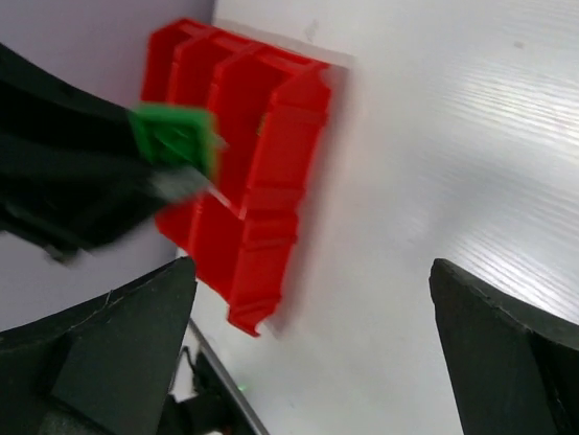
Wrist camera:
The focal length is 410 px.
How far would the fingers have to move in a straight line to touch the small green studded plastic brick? The gap from the gripper tips to the small green studded plastic brick is around 0.105 meters.
